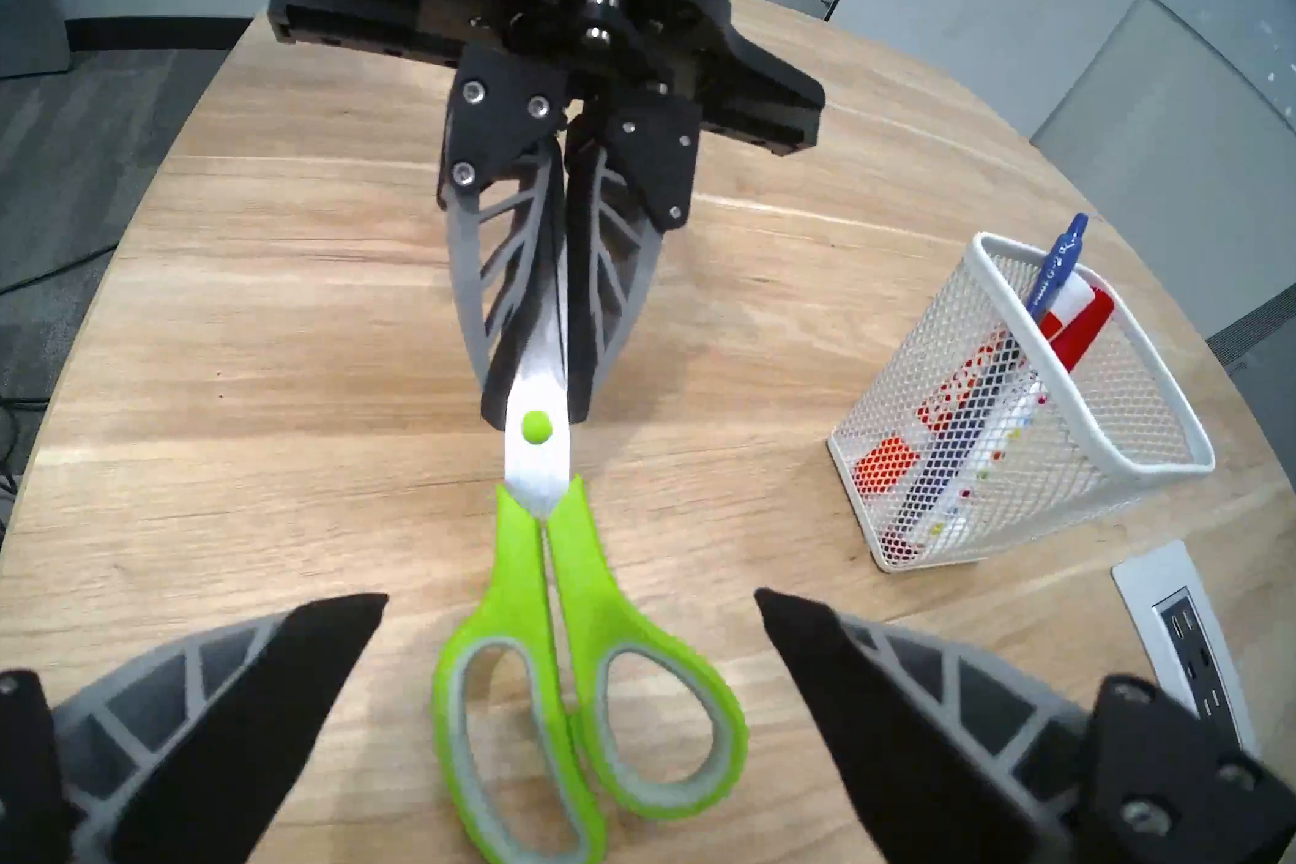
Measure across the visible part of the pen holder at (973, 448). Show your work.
Physical size: about 13.6 cm
Opposite edges: (832, 454), (1144, 333)
Apparent size = sqrt((1144 - 832)^2 + (454 - 333)^2) = 335 px
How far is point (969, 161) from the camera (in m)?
0.578
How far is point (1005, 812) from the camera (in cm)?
5.1
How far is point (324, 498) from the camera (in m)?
0.191
